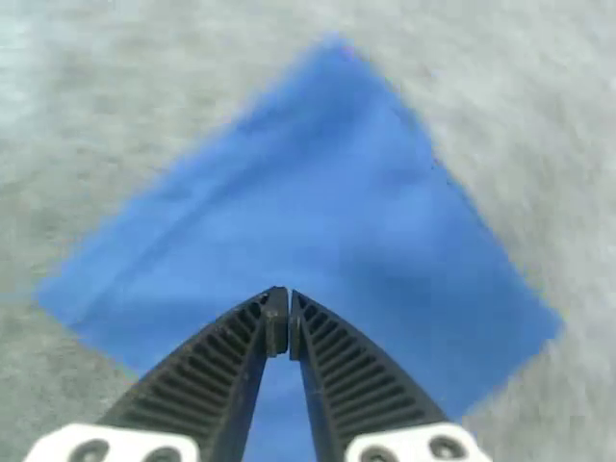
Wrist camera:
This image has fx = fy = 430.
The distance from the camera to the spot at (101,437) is 0.07m.
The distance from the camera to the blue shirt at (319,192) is 0.19m.
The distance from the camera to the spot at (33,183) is 0.18m.
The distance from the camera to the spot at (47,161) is 0.18m.
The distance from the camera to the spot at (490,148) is 0.19m.
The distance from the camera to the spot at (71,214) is 0.18m.
